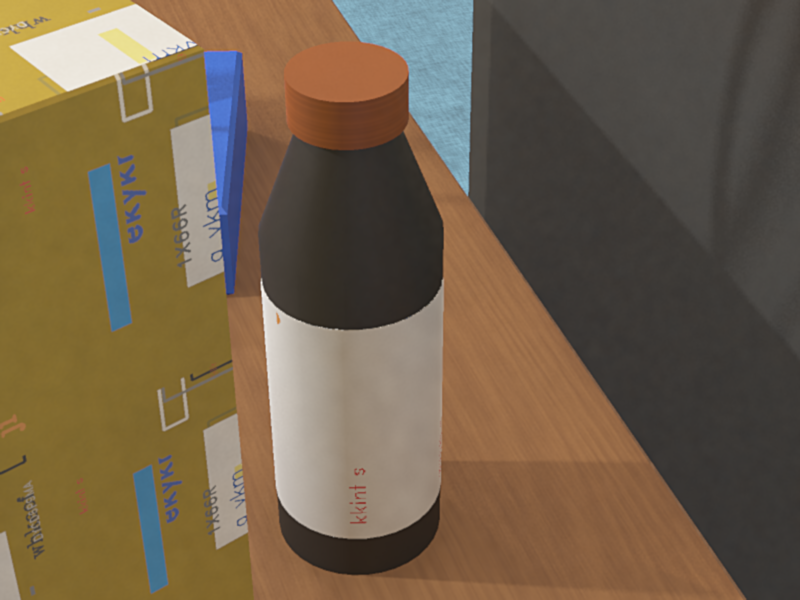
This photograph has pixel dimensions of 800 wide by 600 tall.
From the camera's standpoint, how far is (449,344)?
529 mm

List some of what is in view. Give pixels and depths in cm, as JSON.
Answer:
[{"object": "bottle", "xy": [353, 317], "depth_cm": 38.9}]

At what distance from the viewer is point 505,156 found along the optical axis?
0.954m

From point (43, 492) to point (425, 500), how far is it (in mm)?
173

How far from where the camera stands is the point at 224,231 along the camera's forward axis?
533 millimetres

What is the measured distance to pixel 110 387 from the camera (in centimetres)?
28.3

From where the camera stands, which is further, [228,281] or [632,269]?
[632,269]

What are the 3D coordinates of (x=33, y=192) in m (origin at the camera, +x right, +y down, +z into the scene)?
(-0.059, -0.017, 0.252)

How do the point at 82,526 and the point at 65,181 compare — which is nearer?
the point at 65,181

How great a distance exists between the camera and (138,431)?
29.3cm

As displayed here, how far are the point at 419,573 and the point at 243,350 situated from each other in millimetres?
117

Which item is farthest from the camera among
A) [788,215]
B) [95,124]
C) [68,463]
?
[788,215]

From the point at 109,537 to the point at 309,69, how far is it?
0.129 m

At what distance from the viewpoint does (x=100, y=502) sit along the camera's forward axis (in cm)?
29.6

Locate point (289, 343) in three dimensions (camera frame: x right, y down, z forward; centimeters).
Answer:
(-2.8, 1.1, 40.1)

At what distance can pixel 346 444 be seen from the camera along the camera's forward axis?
41.4cm

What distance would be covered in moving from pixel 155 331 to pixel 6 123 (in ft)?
0.183

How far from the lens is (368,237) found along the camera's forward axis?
379 mm
